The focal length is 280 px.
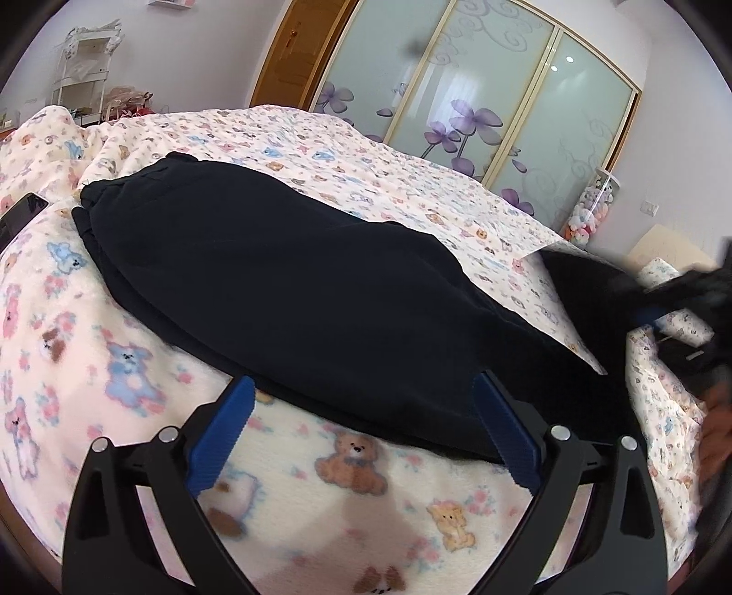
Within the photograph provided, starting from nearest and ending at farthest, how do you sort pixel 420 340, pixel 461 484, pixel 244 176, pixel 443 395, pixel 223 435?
pixel 223 435 → pixel 461 484 → pixel 443 395 → pixel 420 340 → pixel 244 176

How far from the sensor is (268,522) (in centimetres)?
7.6

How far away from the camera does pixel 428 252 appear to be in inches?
11.44

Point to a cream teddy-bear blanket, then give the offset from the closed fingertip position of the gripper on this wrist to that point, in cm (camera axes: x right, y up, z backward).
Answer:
(137, 366), offset (-11.2, 0.2, 2.9)

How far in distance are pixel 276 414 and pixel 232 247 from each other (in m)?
0.125

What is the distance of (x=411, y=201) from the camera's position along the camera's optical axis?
1.758 ft

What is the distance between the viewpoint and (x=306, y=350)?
0.526 ft

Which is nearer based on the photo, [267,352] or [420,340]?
[267,352]

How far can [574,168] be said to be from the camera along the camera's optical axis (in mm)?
1597

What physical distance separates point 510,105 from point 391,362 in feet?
7.534

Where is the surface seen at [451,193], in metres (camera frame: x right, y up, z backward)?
(0.300, 0.368, -0.894)

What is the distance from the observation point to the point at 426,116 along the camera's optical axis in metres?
1.774

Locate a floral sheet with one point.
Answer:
(366, 151)

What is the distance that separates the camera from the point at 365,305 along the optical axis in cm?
20.8

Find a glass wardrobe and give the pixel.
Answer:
(480, 91)

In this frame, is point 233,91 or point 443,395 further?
point 233,91

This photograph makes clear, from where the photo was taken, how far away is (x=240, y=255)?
0.186 m

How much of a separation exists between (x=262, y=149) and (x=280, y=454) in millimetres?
546

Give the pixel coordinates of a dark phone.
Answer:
(23, 210)

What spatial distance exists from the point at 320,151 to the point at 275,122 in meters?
0.210

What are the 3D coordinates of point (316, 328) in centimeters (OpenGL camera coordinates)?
(-3.1, -1.9, -17.6)
